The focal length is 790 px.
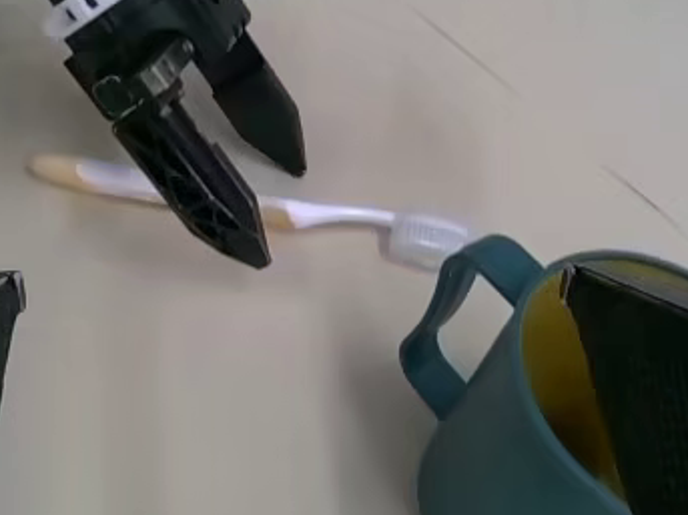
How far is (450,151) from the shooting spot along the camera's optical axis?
0.363 meters

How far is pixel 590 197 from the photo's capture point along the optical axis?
367mm

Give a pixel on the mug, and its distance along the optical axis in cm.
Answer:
[536, 489], 19.0 cm

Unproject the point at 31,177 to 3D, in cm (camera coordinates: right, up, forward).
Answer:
(-12.3, 3.2, 29.8)

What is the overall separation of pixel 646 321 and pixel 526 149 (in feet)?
0.983

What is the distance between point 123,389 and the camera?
0.848 feet

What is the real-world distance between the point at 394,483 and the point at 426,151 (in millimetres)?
157

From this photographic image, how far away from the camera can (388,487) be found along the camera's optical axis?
0.262 metres

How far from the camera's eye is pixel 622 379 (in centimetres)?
9.3

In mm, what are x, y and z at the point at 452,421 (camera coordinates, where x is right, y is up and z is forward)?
(31, -48, 237)

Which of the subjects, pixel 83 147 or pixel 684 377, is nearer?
pixel 684 377

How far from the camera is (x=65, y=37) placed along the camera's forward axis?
0.244 metres

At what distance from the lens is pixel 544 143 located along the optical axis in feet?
1.258

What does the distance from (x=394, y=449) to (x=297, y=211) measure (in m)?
0.099

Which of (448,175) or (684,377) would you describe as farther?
(448,175)

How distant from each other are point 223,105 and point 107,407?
127 mm

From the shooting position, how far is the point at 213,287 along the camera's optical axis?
292mm

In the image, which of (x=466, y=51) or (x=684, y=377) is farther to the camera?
(x=466, y=51)
